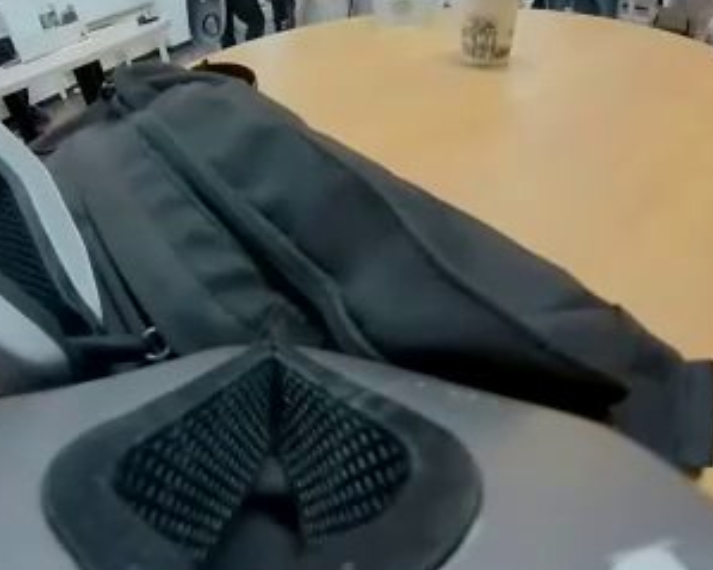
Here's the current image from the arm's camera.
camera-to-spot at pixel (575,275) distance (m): 0.161
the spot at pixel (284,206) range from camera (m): 0.112
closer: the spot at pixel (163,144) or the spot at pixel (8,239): spot at pixel (8,239)
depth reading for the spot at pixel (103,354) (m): 0.095
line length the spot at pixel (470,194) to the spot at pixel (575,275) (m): 0.072
